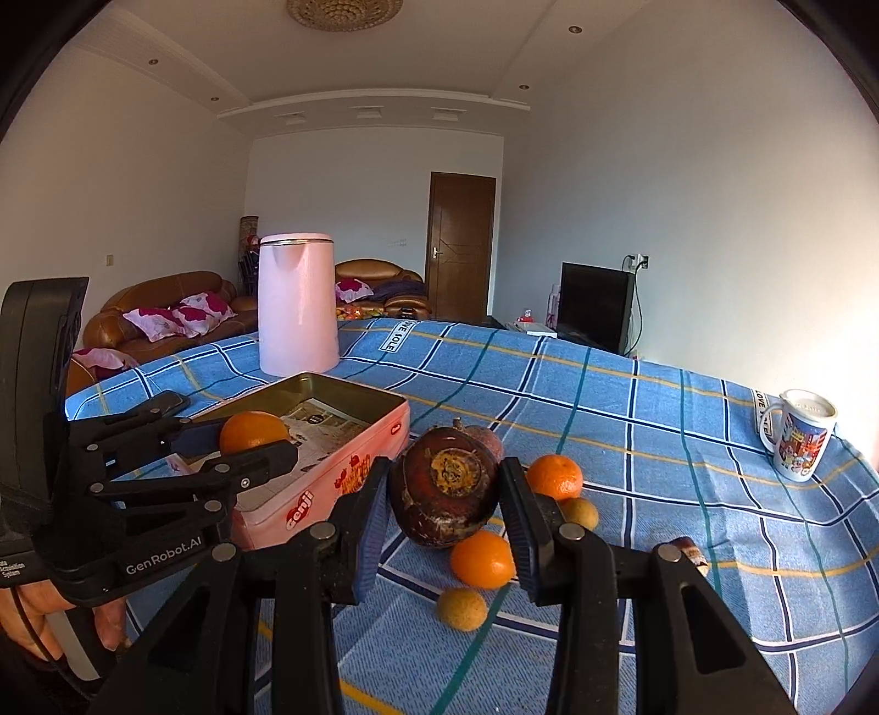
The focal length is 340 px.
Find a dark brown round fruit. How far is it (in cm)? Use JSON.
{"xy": [444, 482], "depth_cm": 10.2}
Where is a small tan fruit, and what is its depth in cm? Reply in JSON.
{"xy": [462, 609], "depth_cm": 14.6}
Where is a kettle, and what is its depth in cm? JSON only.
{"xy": [297, 267], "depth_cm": 43.3}
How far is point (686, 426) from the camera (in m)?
0.36
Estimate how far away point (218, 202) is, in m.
3.00
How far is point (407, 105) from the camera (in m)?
2.96
